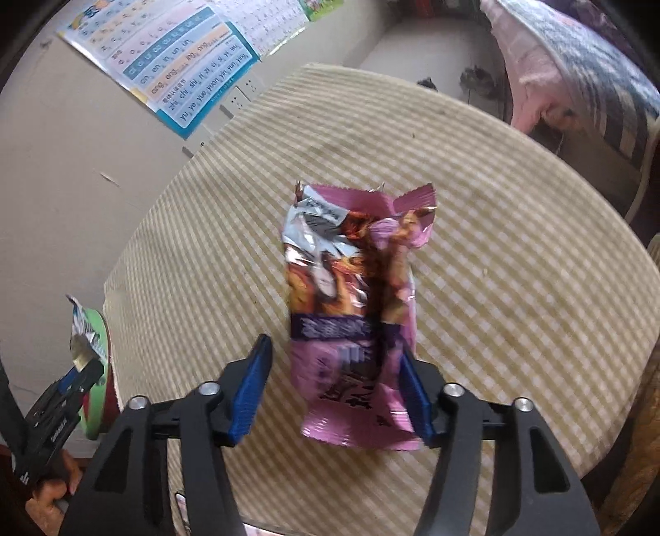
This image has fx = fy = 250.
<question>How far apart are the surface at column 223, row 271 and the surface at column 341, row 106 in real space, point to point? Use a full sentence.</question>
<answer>The vector from the surface at column 223, row 271 to the surface at column 341, row 106 has a length of 209 mm.</answer>
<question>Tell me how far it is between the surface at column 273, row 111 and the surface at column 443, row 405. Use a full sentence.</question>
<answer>The surface at column 273, row 111 and the surface at column 443, row 405 are 347 mm apart.</answer>
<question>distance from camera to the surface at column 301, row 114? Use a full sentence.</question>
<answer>From the lens, the surface at column 301, row 114 is about 248 mm away.</answer>
